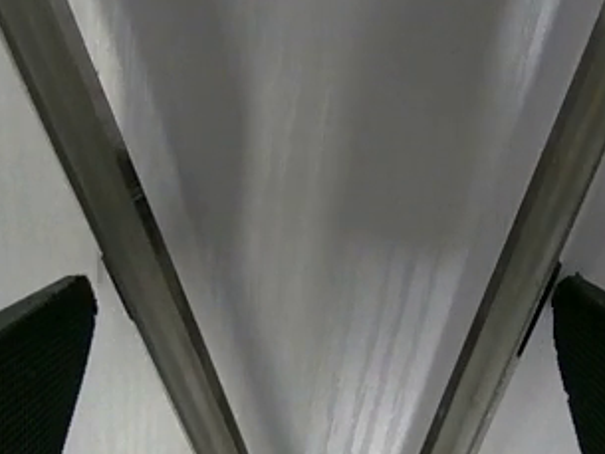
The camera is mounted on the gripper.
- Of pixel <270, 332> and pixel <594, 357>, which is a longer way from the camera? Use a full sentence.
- Depth comparison of pixel <270, 332> and pixel <594, 357>: the farther is pixel <270, 332>.
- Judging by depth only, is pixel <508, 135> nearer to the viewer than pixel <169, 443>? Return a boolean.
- true
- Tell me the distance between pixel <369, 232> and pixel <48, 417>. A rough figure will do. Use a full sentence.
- A string stretched from pixel <369, 232> to pixel <48, 417> would measure 0.06 m.
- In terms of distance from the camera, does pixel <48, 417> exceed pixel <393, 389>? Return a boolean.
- false
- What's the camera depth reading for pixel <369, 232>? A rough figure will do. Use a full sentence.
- Pixel <369, 232> lies at roughly 0.14 m from the camera.
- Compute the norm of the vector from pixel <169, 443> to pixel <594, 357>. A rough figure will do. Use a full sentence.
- Between pixel <169, 443> and pixel <594, 357>, the distance is 0.09 m.
